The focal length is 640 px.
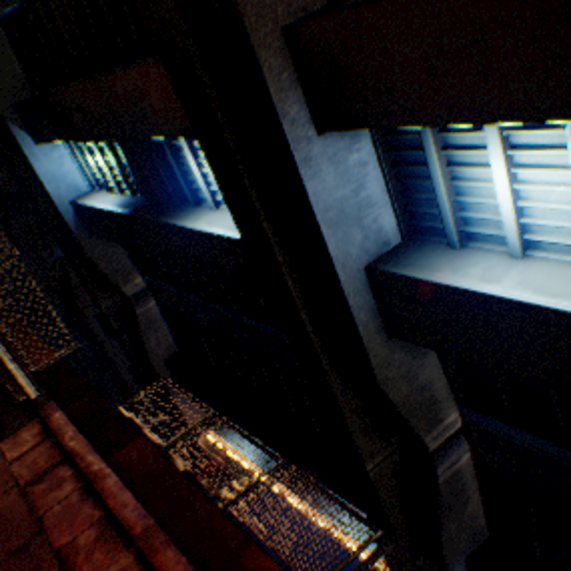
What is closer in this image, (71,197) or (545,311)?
(545,311)

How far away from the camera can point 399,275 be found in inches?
585

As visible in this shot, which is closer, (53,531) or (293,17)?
(53,531)

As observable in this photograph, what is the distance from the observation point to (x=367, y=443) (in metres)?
18.8

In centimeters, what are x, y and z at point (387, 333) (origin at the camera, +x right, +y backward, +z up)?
(268, -1667, -131)

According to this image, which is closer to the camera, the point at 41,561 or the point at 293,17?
the point at 41,561

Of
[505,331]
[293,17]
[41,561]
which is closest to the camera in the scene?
[41,561]

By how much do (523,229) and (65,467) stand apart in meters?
10.2

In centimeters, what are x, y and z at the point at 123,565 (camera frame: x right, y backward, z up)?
(-236, -886, -407)

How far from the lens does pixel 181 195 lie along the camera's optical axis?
2763cm

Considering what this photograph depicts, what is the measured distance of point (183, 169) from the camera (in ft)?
85.1

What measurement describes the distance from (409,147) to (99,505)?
10.0m

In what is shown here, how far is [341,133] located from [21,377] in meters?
8.99

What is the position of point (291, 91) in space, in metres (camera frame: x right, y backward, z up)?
(0.15, -14.01, 3.89)

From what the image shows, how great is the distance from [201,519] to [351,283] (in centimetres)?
776

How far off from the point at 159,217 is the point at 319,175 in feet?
45.8

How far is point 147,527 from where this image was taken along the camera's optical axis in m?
9.15

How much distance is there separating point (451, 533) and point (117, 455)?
40.7 feet

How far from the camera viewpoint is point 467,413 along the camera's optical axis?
69.7 feet

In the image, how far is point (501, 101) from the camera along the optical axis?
10222 mm

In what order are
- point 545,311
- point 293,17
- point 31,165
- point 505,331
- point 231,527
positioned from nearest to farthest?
1. point 231,527
2. point 545,311
3. point 505,331
4. point 293,17
5. point 31,165

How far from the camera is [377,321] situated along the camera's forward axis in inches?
642

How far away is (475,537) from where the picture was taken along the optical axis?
66.5 ft
